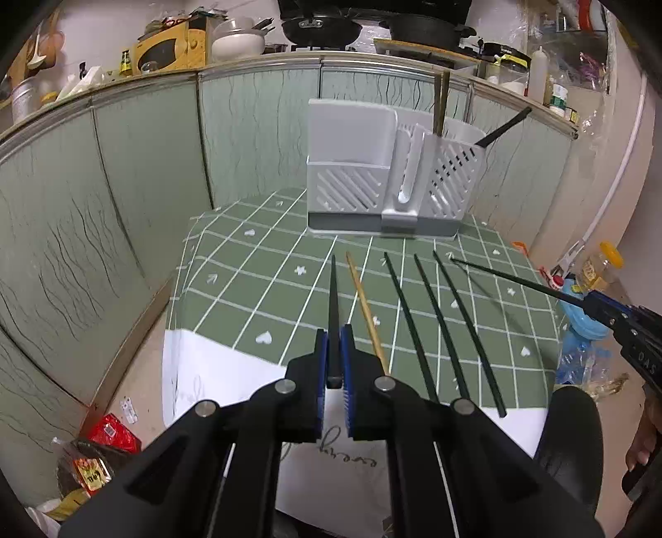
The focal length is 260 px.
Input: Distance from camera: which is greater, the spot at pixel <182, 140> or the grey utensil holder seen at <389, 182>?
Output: spot at pixel <182, 140>
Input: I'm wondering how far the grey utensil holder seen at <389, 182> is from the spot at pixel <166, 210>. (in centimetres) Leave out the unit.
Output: 73.4
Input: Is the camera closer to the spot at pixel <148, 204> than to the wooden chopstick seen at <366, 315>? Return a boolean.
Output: False
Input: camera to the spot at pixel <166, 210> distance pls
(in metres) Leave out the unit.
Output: 0.693
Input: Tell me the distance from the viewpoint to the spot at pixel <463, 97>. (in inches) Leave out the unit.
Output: 20.9
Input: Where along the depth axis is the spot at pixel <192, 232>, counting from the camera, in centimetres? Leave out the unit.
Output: 36.1
